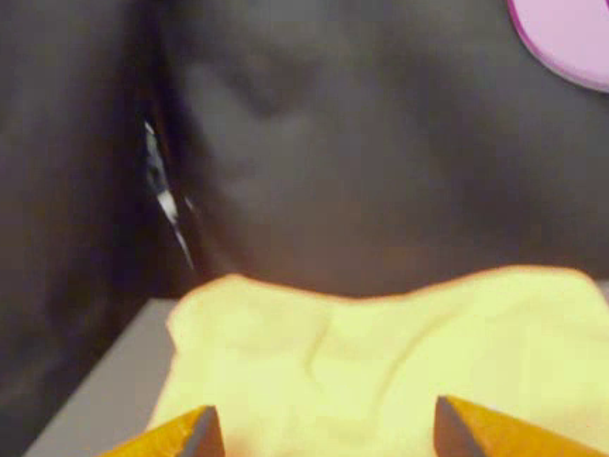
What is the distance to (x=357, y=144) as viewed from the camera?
405 mm

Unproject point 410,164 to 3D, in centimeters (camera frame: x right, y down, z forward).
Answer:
(9.6, -6.6, 40.6)

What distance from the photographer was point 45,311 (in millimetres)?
291

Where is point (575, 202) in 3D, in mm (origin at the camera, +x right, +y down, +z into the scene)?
(260, -26, 389)

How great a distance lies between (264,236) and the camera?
452 mm

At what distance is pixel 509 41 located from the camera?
336 millimetres

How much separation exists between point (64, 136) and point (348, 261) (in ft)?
0.961

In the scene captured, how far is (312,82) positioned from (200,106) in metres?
0.108

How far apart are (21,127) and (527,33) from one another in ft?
1.325

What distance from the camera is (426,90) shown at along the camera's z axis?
0.373 metres

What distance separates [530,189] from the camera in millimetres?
394

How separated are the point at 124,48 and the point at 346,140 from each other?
0.213 metres

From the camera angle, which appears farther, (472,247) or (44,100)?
(472,247)

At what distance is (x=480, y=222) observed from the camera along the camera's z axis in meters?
0.421

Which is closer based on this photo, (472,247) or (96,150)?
(96,150)

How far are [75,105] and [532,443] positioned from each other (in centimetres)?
34.7

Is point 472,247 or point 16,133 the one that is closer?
point 16,133

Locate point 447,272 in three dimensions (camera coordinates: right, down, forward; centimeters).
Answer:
(14.4, 5.3, 45.0)

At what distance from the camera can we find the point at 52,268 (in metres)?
0.298

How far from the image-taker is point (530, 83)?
1.144 feet

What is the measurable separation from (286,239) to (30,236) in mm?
243
